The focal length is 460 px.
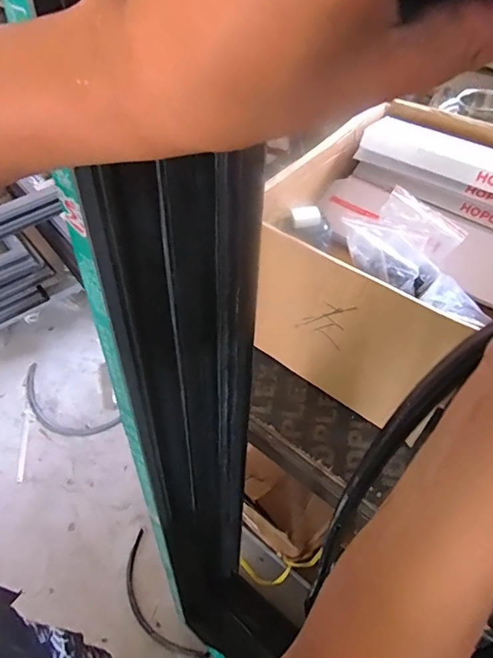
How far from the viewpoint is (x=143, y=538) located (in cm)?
140.1

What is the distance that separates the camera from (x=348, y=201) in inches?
39.88

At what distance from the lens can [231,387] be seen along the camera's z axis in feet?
2.10

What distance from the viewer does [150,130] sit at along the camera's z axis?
14.8cm

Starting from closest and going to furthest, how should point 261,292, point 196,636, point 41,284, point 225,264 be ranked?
point 225,264, point 261,292, point 196,636, point 41,284

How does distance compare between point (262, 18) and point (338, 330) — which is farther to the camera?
point (338, 330)

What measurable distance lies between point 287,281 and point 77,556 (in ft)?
3.77

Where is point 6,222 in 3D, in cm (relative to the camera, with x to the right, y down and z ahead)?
(-87.7, -39.1, 165.9)

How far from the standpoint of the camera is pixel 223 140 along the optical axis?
149 mm

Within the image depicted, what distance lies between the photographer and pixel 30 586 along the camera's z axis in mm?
1328

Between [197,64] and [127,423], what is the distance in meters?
0.47

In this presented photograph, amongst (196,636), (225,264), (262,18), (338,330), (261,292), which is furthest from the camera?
(196,636)

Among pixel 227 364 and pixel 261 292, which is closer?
pixel 227 364

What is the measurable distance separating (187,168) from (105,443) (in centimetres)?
144.4

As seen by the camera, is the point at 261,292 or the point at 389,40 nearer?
the point at 389,40

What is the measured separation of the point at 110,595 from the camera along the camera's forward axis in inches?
51.50

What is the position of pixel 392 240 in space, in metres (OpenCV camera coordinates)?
(0.250, -0.152, 0.785)

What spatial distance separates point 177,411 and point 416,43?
1.602ft

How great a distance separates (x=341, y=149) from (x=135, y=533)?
1232 millimetres

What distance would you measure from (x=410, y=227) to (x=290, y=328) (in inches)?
10.23

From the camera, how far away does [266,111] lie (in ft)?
0.44

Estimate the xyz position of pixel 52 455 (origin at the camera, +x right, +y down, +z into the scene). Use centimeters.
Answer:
(-69.3, 45.1, 162.4)

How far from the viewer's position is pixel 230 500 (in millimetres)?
885
